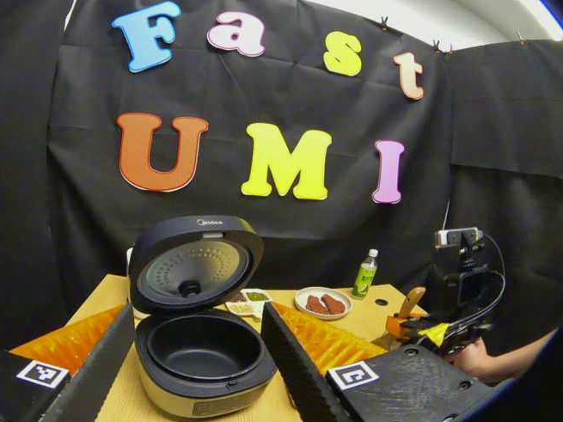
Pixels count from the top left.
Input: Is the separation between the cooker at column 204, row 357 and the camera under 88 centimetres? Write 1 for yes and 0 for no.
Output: 1
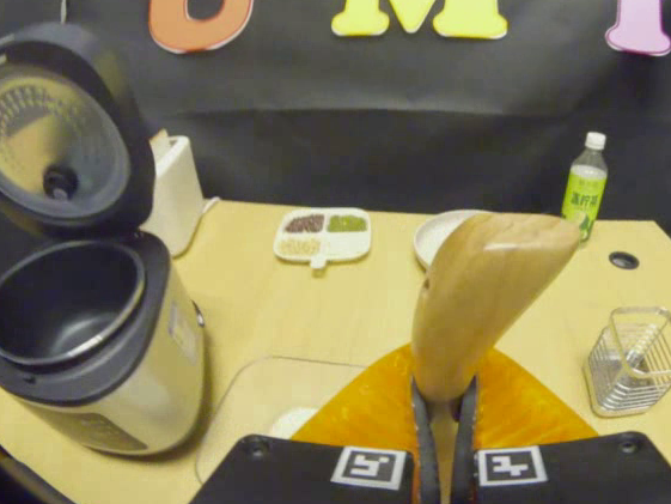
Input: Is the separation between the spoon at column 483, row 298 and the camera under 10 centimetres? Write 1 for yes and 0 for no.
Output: 1
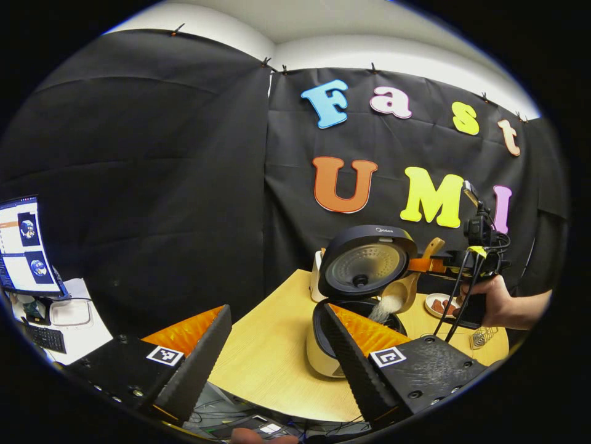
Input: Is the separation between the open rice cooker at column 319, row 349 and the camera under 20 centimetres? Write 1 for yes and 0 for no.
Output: 0
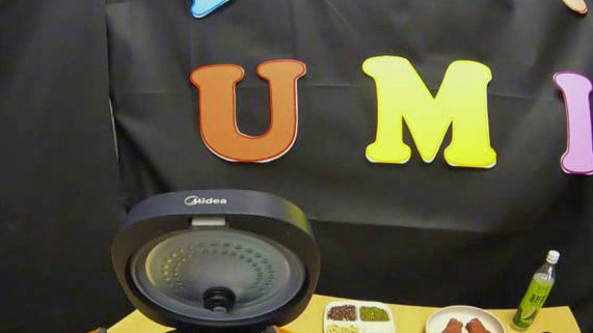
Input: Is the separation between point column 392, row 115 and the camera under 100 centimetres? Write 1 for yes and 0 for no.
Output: 1
